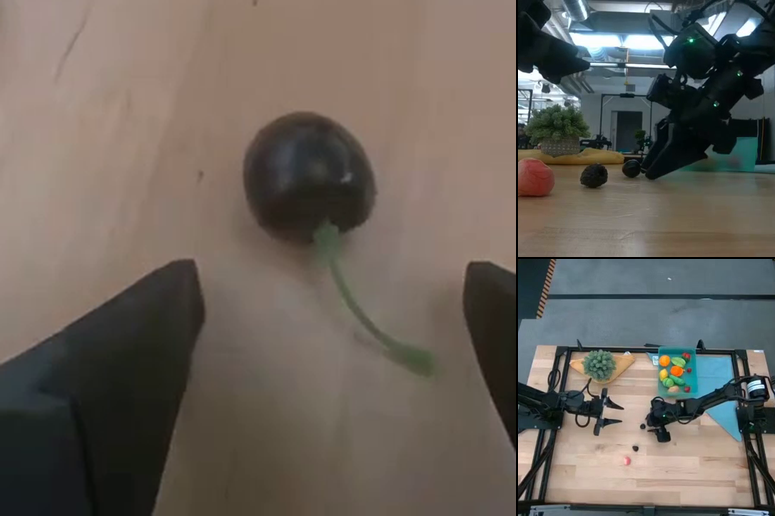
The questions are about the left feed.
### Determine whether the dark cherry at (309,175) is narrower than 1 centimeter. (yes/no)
No

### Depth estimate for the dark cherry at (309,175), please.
It's about 9.8 centimeters away.

